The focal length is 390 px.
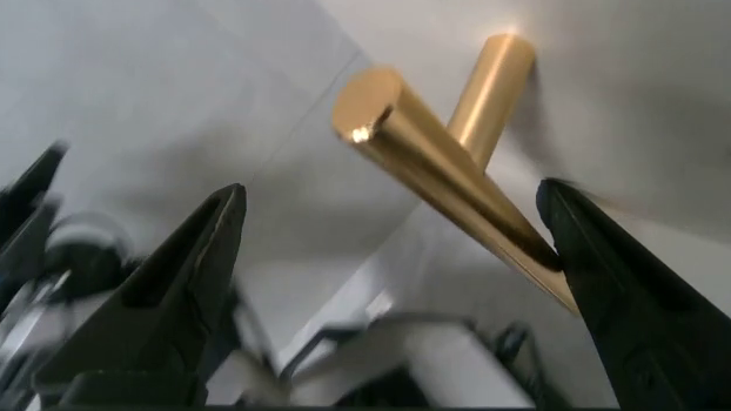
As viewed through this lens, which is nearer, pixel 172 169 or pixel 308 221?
pixel 172 169

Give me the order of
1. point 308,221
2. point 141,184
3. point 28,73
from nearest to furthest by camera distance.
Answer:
point 28,73
point 141,184
point 308,221

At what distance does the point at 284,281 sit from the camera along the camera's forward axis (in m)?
0.904

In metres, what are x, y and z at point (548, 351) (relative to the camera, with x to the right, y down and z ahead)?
(0.311, 0.250, 0.657)

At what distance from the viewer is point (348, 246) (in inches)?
35.57

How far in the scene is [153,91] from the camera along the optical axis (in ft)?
1.718

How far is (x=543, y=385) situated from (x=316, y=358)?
0.383 meters

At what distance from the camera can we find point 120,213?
0.632 metres

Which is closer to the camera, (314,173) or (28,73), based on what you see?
(28,73)

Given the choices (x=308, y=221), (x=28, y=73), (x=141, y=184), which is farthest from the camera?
(x=308, y=221)

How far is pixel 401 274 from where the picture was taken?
2.969 feet

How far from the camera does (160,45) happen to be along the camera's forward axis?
0.491 m

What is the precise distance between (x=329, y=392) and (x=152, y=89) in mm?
553

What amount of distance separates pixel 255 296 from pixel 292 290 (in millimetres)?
87

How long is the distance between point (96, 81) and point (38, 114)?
9.1 cm

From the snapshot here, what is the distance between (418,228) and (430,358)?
0.366 meters

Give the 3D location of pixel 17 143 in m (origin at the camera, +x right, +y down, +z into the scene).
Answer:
(-0.474, -0.084, 0.514)

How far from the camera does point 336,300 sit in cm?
102.6

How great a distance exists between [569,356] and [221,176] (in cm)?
65.6

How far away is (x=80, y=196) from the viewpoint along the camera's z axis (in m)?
0.591

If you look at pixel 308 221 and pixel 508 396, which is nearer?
pixel 508 396

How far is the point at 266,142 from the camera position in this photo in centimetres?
64.3

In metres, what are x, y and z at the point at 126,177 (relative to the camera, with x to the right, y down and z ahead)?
(-0.375, -0.043, 0.595)
